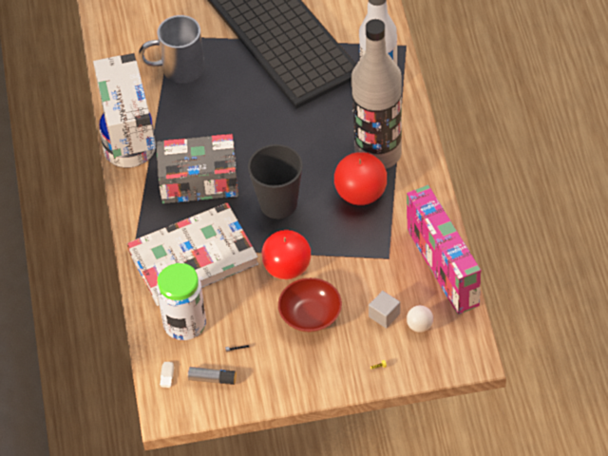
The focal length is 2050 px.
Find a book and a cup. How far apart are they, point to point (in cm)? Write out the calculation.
Book: at (196, 247), depth ≈ 317.1 cm
Cup: at (276, 179), depth ≈ 323.6 cm
Gap in the image plane ≈ 16.4 cm
Depth gap = 323.6 − 317.1 = 6.5 cm
Total distance = √(gap in the image plane² + depth gap²) = √(16.4² + 6.5²) = 17.6 cm
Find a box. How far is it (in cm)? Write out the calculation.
Position in the image: (443, 249)
Opposite edges: (409, 192), (477, 306)
Span in the image = √((477 − 409)² + (306 − 192)²) = 133 px
Physical span ≈ 20.2 cm
Distance = focal length × physical span / span in the image = 2050 × 20.2 / 133 = 311.4 cm
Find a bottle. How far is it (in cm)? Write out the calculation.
Position in the image: (377, 99)
Opposite edges: (352, 95), (400, 93)
Span in the image = √((400 − 352)² + (95 − 93)²) = 48 px
Physical span ≈ 7.4 cm
Distance = focal length × physical span / span in the image = 2050 × 7.4 / 48 = 316.0 cm
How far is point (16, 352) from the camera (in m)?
3.520
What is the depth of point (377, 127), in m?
3.184
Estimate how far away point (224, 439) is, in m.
3.885
